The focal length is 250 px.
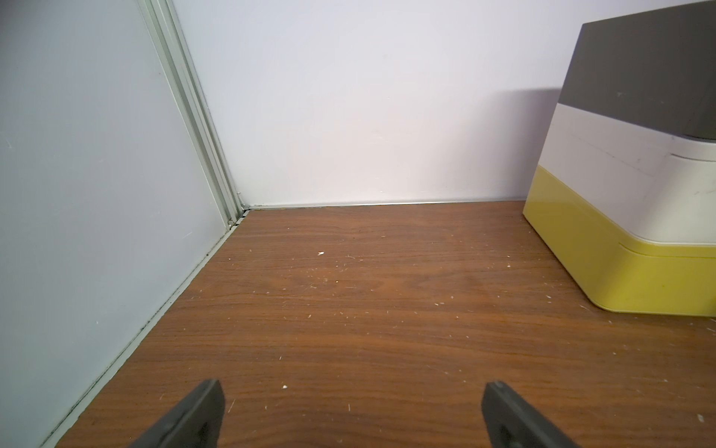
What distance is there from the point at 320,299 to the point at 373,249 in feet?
0.36

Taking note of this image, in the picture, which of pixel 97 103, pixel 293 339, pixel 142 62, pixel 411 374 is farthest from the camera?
pixel 142 62

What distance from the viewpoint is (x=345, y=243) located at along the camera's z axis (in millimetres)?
376

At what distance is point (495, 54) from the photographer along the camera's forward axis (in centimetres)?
36.3

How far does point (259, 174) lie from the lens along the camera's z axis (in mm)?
486

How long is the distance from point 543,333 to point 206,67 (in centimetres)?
55.5

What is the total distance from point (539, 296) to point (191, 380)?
1.148 feet

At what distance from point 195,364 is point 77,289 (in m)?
0.15

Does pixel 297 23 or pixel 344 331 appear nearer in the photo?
pixel 344 331

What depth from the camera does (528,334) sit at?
0.24 meters

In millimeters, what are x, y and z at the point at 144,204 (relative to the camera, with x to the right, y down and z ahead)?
(-276, -47, 324)

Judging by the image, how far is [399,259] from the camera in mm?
337

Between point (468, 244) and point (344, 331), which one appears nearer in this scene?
point (344, 331)

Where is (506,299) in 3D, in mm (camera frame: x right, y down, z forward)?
(160, 56, 272)

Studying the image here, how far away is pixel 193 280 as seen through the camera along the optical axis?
0.33m

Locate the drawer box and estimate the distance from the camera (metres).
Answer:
(604,166), 0.236 metres

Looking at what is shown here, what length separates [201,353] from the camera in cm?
24.1

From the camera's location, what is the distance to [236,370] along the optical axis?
0.735 feet
